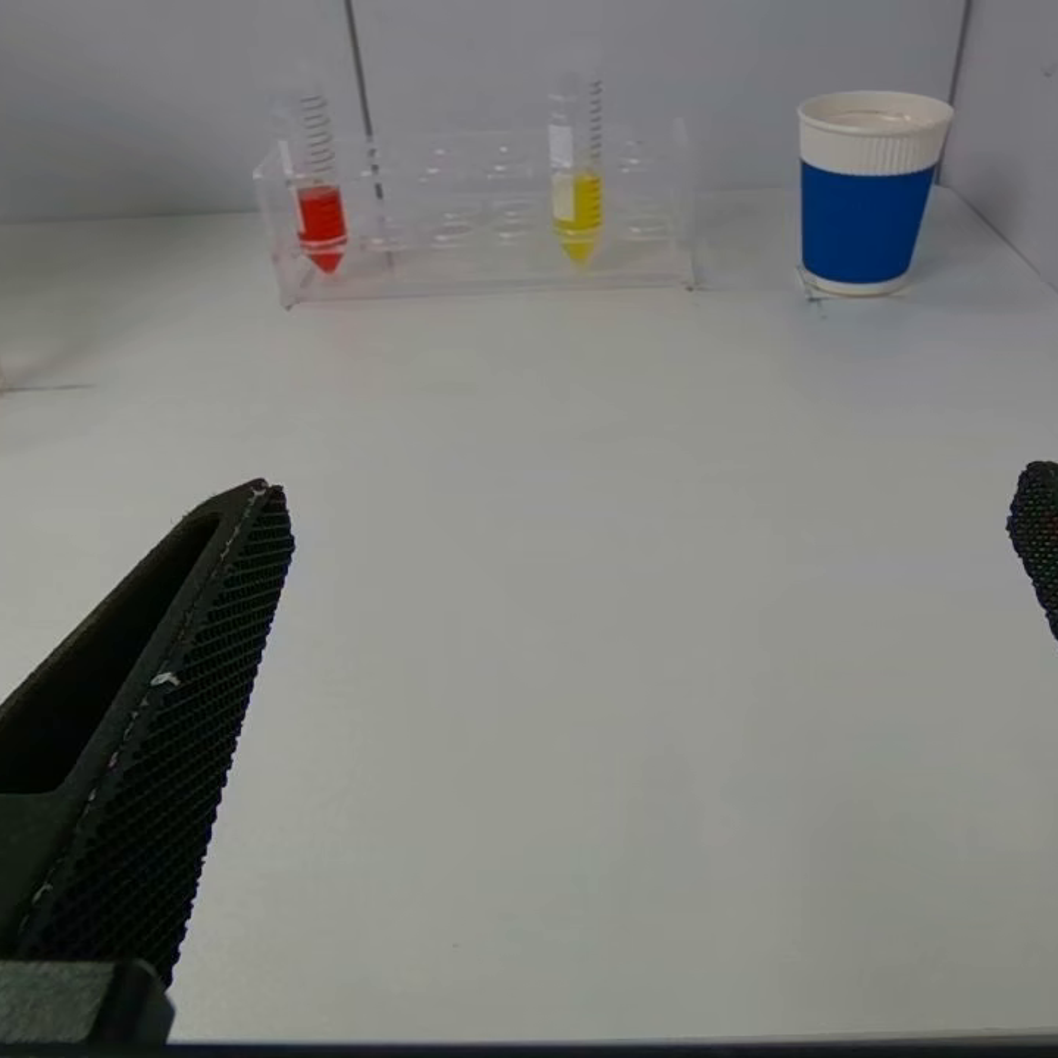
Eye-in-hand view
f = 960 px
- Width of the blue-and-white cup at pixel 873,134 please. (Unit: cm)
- 6.4 cm or so.
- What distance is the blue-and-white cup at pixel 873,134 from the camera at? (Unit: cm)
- The depth is 46.3 cm.
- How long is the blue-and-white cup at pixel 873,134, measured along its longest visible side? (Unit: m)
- It's about 0.110 m long.
